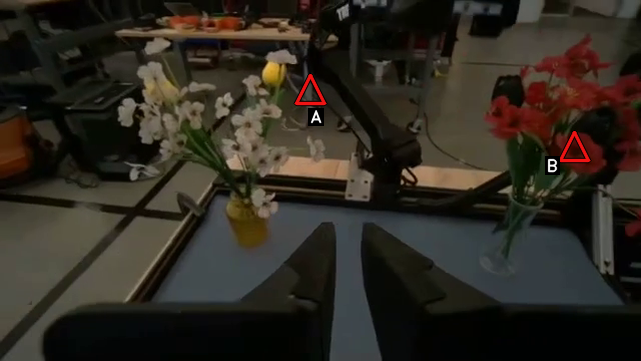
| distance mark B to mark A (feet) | 9.5 |
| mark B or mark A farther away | mark A |
